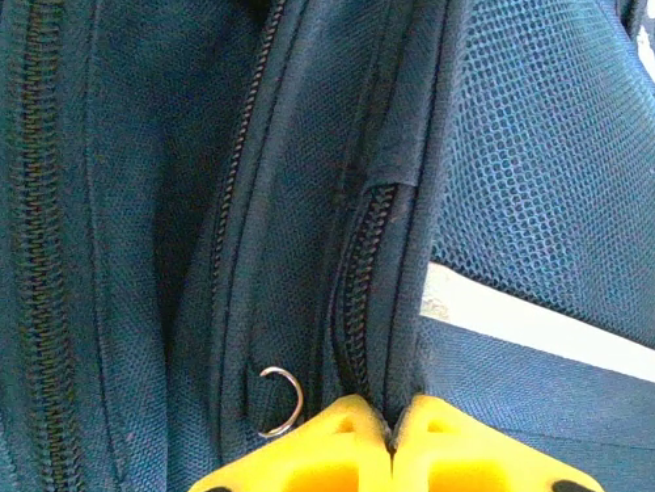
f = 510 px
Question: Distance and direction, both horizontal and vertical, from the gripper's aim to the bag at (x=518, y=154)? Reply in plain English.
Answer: Needs 26 millimetres right and 42 millimetres up to point at the bag.

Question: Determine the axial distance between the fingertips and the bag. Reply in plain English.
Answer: Around 33 millimetres to go.

